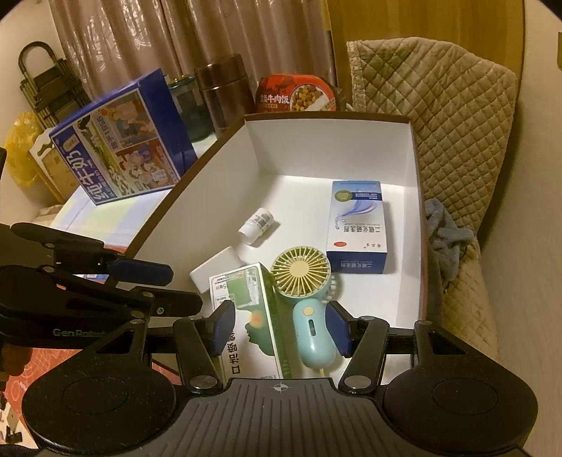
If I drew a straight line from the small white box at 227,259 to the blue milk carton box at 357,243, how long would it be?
Around 5.4 inches, point to point.
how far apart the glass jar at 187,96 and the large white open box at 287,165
Best guess: 13.7 inches.
